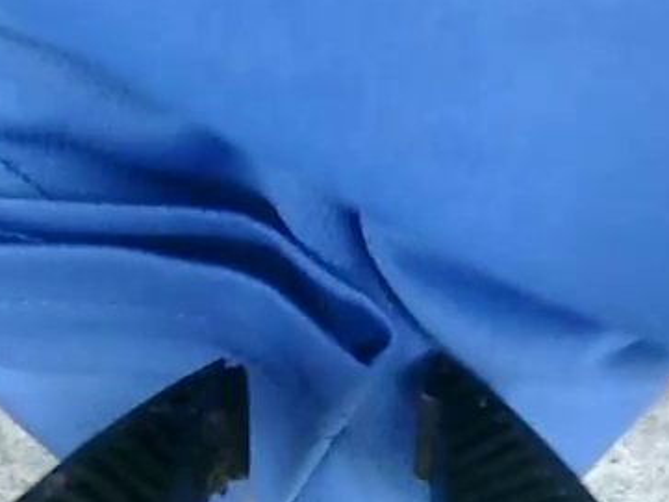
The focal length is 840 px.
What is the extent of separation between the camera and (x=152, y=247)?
12.3cm

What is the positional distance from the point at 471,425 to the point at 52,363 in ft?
0.218

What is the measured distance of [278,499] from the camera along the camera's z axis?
0.476ft

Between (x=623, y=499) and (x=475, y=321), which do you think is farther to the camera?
(x=623, y=499)

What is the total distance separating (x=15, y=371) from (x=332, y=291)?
53mm

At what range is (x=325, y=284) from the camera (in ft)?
0.415

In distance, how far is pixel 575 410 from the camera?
5.36 inches

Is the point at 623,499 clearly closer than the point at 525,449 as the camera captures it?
No

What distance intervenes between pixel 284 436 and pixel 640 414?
0.192 feet

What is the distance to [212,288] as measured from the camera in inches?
4.92

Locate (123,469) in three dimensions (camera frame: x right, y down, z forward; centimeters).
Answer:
(-2.6, 2.7, 10.4)

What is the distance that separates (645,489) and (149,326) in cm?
9.4

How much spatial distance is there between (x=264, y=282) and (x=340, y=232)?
14 millimetres

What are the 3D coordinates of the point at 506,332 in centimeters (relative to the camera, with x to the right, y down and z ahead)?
(2.6, 1.2, 12.8)

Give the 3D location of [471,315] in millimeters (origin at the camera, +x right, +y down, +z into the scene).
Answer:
(21, 10, 127)

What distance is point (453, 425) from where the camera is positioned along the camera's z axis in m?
0.116

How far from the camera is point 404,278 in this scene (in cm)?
12.5

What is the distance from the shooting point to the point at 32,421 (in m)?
0.137

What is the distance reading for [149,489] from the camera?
0.102m
